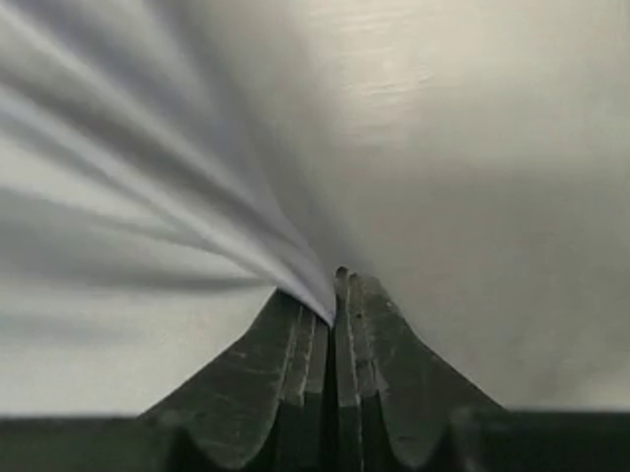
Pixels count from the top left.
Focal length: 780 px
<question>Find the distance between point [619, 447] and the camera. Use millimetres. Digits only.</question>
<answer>33</answer>
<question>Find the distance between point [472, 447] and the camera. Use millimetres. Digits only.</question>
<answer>36</answer>
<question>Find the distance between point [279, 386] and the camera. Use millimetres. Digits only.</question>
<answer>90</answer>
